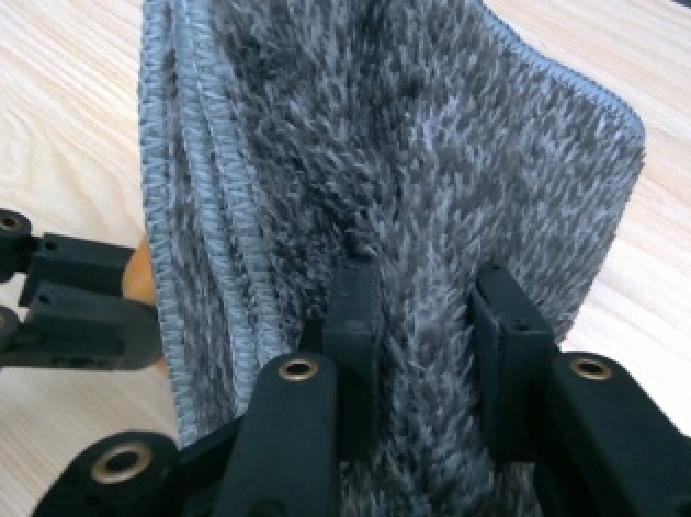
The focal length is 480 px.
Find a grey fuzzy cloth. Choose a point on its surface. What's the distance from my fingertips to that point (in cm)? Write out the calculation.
Where the fingertips would meet: pixel (414, 290), depth ≈ 11.2 cm
Grey fuzzy cloth: pixel (365, 130), depth ≈ 9.2 cm
Ahead = object depth - fingertip depth = 9.2 - 11.2 = -2.0 cm
Right of the fingertips ≈ -1.1 cm
Down from the fingertips ≈ -3.2 cm
Straight-line distance = sqrt(ahead^2 + right^2 + down^2) = sqrt((-2.0)^2 + (-1.1)^2 + (-3.2)^2) = 3.9 cm
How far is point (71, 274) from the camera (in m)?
0.138
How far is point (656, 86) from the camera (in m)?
0.295
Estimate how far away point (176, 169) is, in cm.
9.5
